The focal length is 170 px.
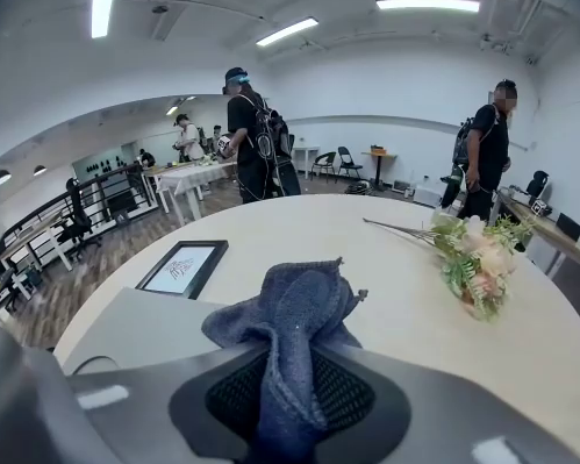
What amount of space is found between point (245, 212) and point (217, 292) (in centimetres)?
31.1

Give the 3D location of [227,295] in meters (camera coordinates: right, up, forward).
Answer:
(-0.089, -0.089, 0.227)

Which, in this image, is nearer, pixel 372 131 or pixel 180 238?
pixel 180 238

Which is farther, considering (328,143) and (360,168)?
(328,143)

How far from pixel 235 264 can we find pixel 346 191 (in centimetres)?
318.5

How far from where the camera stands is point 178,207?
201.3 centimetres

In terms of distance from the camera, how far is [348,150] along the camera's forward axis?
3801 mm

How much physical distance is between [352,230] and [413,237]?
0.14 metres

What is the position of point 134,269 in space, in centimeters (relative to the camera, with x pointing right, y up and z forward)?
(-32.6, -6.9, 28.9)

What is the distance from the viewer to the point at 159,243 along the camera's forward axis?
0.37 meters

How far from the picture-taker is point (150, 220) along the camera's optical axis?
260.7 cm

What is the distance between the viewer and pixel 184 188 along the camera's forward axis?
1315 mm

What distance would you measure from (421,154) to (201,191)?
15.238 feet

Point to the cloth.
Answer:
[295, 304]

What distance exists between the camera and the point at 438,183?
2.92 m

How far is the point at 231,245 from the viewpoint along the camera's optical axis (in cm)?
34.5

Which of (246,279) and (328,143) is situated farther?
(328,143)

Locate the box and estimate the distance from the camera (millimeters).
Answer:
[134, 319], 130 millimeters

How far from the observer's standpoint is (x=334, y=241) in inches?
13.46
